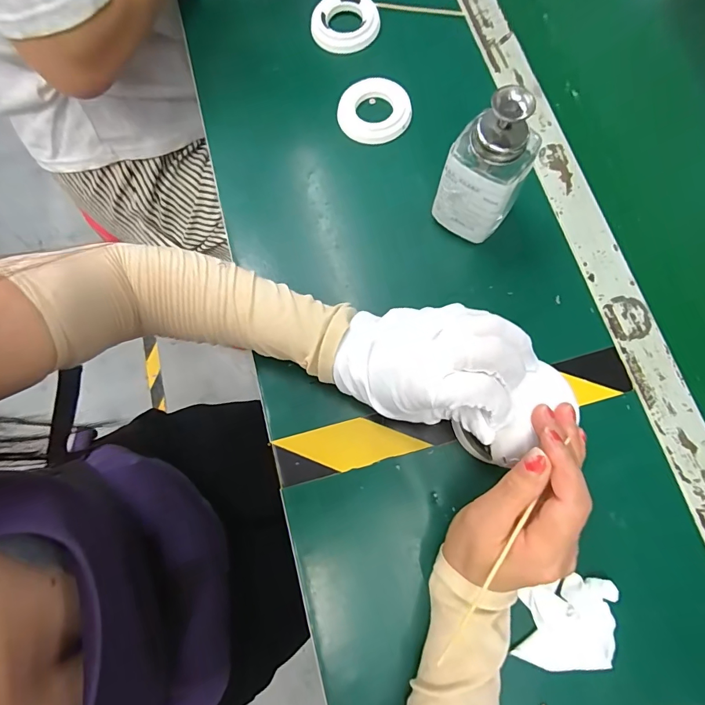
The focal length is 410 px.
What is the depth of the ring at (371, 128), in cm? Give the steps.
Edges: (336, 111), (412, 111)
True size ~ 7.5 cm
Size in the image = 412 - 336 = 76 px
Depth = focal length * true size / size in the image = 410 * 7.5 / 76 = 40.5 cm
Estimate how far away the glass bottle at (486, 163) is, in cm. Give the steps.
Edges: (526, 89), (453, 233)
True size ~ 12.6 cm
Size in the image = sqrt((526 - 453)**2 + (233 - 89)**2) = 161 px
Depth = focal length * true size / size in the image = 410 * 12.6 / 161 = 32.1 cm
